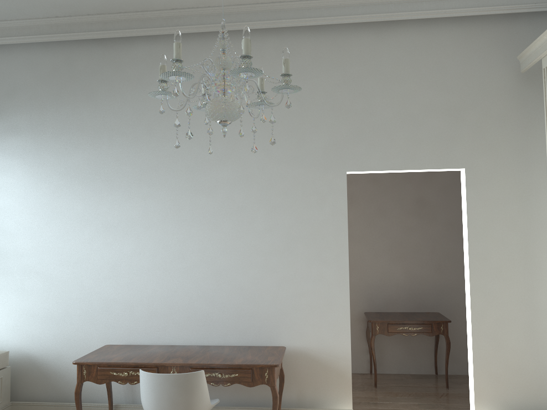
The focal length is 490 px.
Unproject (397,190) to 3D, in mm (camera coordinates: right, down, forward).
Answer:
(1371, -159, 5425)

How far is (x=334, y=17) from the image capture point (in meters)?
3.84

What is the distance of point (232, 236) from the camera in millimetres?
3941

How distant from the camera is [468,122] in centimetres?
381

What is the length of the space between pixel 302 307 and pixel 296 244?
491 mm

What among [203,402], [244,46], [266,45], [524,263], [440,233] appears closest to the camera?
[244,46]

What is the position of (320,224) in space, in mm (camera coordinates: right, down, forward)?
(373, 157, 3874)

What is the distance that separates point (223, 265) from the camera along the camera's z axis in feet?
12.9

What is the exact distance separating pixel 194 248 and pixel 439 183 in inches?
114

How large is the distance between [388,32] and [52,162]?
117 inches

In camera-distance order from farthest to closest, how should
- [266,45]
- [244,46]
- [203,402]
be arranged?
[266,45]
[203,402]
[244,46]

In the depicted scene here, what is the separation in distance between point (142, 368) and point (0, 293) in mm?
1661

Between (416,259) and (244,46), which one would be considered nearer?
(244,46)

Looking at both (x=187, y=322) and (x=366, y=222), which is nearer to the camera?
(x=187, y=322)

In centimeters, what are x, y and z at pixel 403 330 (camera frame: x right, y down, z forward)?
(127, 123, 480)

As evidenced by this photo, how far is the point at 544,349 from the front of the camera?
3647 mm

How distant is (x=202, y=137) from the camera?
4.02 metres

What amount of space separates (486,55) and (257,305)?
2.65m

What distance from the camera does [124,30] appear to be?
4.02 meters

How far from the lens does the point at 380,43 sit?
3.91m

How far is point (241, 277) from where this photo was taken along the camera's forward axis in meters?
3.91

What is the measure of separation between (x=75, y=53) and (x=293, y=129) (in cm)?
199

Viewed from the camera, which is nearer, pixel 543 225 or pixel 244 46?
pixel 244 46
